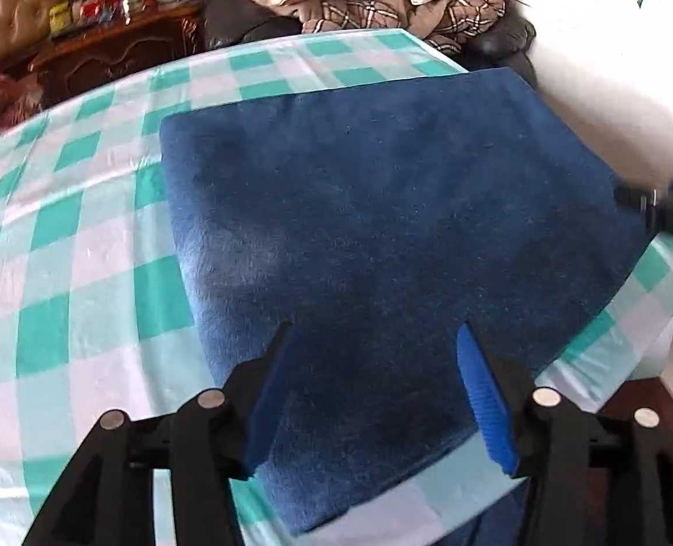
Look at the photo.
Input: Please identify which of the spot at pixel (207, 347) and the spot at pixel (218, 98) is nearest the camera. Reply in plain English.
Output: The spot at pixel (207, 347), by the look of it.
Input: Where along the depth axis is the spot at pixel (165, 67), counting from the camera? Reply in plain English.
Output: Around 40.2 cm.
Input: In terms of distance to the camera, which is greater: the spot at pixel (187, 130) or the spot at pixel (639, 83)? Reply in plain English.
Output: The farther one is the spot at pixel (639, 83).
Input: Guess how far the spot at pixel (174, 155) is from the lens. Reply in plain English.
Output: 22.8 cm, roughly.
Input: How far is it from the spot at pixel (218, 98) over to the spot at pixel (187, 130)? Reply in plain English.
Output: It comes to 13.3 cm.
Input: What's the camera depth reading for the spot at pixel (214, 147)? Reply in plain English.
Output: The spot at pixel (214, 147) sits about 22.8 cm away.
